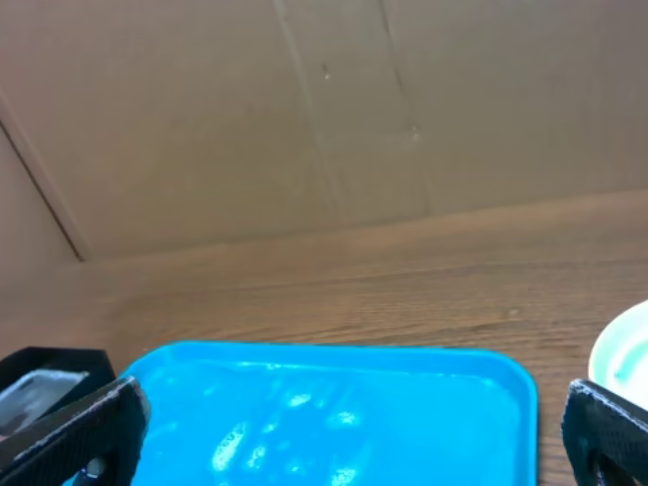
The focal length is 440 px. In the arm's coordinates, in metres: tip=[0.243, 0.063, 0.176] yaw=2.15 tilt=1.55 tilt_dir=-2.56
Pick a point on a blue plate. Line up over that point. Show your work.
Blue plate: at (334, 416)
Going straight down, the gripper lands: below the picture
Gap right in the picture ≈ -0.070 m
Gap up in the picture ≈ 0.181 m
Picture right, in the arm's axes = (cos(yaw), sin(yaw)) = (cos(2.15), sin(2.15)) = (-0.547, 0.837)
Picture up, in the arm's axes = (-sin(yaw), cos(yaw)) = (-0.837, -0.547)
Move = gap right * picture right + gap up * picture up = -0.070 * (-0.547, 0.837) + 0.181 * (-0.837, -0.547) = (-0.113, -0.158) m
Target = tip + move = (0.243, 0.063) + (-0.113, -0.158) = (0.130, -0.095) m
Length of the move = sqrt((-0.113)^2 + (-0.158)^2) = 0.194 m
Lined up before the move (within 0.02 m)? 0.194 >= 0.02, so no
